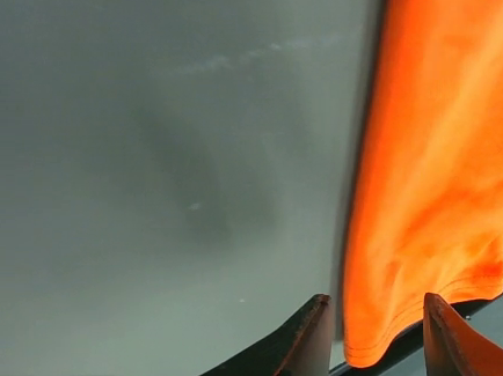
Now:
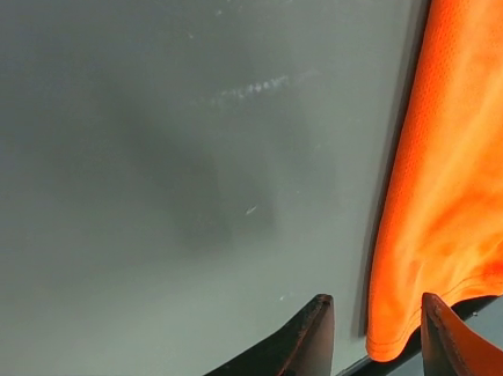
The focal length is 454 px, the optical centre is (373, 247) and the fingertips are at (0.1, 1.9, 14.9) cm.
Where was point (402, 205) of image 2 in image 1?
[373, 202]
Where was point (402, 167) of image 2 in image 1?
[370, 160]
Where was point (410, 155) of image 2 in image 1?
[379, 147]
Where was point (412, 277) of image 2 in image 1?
[390, 280]
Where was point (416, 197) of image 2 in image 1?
[388, 193]
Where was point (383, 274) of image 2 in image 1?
[355, 276]
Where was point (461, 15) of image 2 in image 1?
out of view
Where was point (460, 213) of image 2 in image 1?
[442, 211]
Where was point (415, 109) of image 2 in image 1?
[381, 95]
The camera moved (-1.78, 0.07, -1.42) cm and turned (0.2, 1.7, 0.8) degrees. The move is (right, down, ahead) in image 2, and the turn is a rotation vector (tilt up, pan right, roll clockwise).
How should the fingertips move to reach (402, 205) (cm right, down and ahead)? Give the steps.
Same point in image 1: (373, 202)
Lens distortion: small
With the camera's turn undone = (373, 202) rotated by (-0.2, -1.7, -0.8) degrees = (359, 204)
Parallax in x = 359 − 402 = -43 px
Pixels from centre = 359 − 373 = -14 px
Depth = (focal length × move right − pixels from centre × move ahead) ÷ parallax = (454 × (-1.78) − (-14) × (-1.42)) ÷ (-43) = (-808.12 − 19.88) ÷ (-43) = -828 ÷ (-43) = 19.3 cm
Right of the camera = (x − centre x) × depth ÷ focal length = (402 − 373) × 19.3 ÷ 454 = 1.2 cm
Down from the camera = (y − centre y) × depth ÷ focal length = (205 − 247) × 19.3 ÷ 454 = -1.8 cm
Offset = (right, down, depth) − fingertips = (1.2, -1.8, 19.3) − (0.1, 1.9, 14.9) = (1.1, -3.7, 4.4) cm
Between the fingers? no
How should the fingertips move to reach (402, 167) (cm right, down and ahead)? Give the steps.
Same point in image 1: (370, 160)
Lens distortion: small
With the camera's turn undone = (370, 160) rotated by (-0.2, -1.7, -0.8) degrees = (355, 162)
Parallax in x = 355 − 402 = -47 px
Pixels from centre = 355 − 373 = -18 px
Depth = (focal length × move right − pixels from centre × move ahead) ÷ parallax = (454 × (-1.78) − (-18) × (-1.42)) ÷ (-47) = (-808.12 − 25.56) ÷ (-47) = -833.68 ÷ (-47) = 17.7 cm
Right of the camera = (x − centre x) × depth ÷ focal length = (402 − 373) × 17.7 ÷ 454 = 1.1 cm
Down from the camera = (y − centre y) × depth ÷ focal length = (167 − 247) × 17.7 ÷ 454 = -3.1 cm
Offset = (right, down, depth) − fingertips = (1.1, -3.1, 17.7) − (0.1, 1.9, 14.9) = (1.0, -5.0, 2.8) cm
Between the fingers? no
